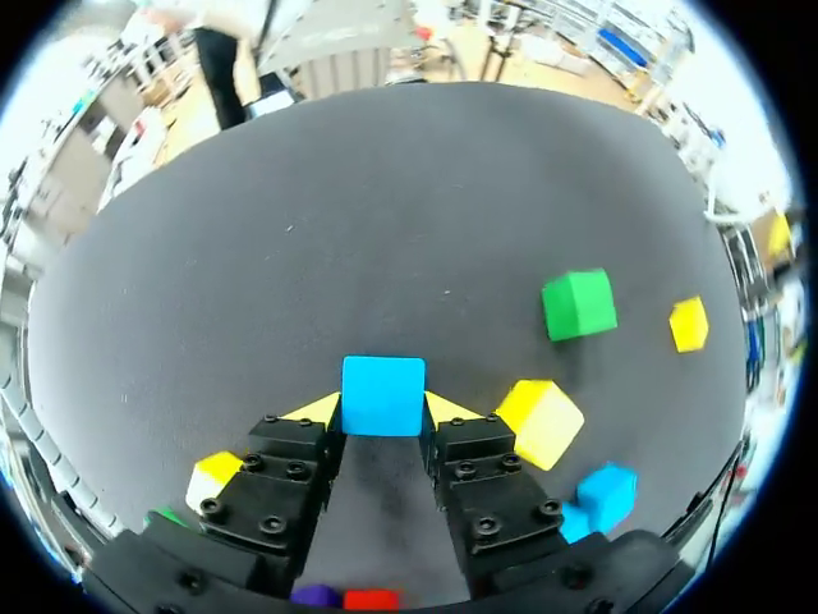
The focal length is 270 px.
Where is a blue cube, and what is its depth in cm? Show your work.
Position in the image: (384, 395)
Endpoints: (341, 394), (424, 398)
Apparent size = √((424 − 341)² + (398 − 394)²) = 83 px
Real size ≈ 2.9 cm
Depth = focal length × real size / apparent size = 270 × 2.9 / 83 = 9.4 cm
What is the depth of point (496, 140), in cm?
16.5
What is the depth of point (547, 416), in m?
0.091
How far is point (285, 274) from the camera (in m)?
0.136
